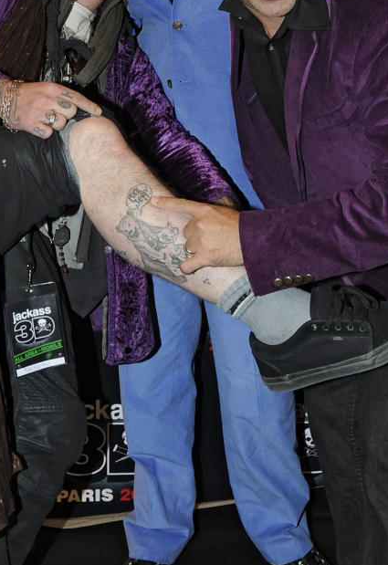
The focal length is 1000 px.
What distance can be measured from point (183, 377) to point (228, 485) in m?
0.78

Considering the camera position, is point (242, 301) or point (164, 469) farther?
point (164, 469)

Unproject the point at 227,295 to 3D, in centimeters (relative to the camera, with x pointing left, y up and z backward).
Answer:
(-6, -2, -175)

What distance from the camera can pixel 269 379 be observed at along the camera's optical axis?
1.74 meters

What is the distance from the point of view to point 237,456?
2.68 m

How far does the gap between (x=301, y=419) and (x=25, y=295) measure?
1515mm

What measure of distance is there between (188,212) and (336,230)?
26 centimetres

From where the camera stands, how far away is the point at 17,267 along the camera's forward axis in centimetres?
206

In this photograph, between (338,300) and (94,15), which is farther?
(94,15)

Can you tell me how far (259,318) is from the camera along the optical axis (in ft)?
5.65

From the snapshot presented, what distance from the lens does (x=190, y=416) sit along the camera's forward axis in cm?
273

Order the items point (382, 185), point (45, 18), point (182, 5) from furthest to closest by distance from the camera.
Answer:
point (182, 5) → point (45, 18) → point (382, 185)

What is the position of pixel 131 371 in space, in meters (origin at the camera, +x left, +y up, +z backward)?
(0.17, -0.24, -2.67)

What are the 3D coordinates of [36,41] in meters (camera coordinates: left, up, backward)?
(0.33, 0.50, -2.05)

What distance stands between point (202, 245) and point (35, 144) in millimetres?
395

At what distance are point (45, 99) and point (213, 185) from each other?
1.40ft

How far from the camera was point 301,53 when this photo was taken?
1760 mm

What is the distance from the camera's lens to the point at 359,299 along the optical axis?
1704 mm

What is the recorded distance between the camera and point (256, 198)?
8.51ft

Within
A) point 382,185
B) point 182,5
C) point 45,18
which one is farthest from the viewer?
point 182,5

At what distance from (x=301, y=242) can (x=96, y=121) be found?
454 mm

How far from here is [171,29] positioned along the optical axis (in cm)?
250

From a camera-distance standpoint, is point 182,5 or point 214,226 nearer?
point 214,226
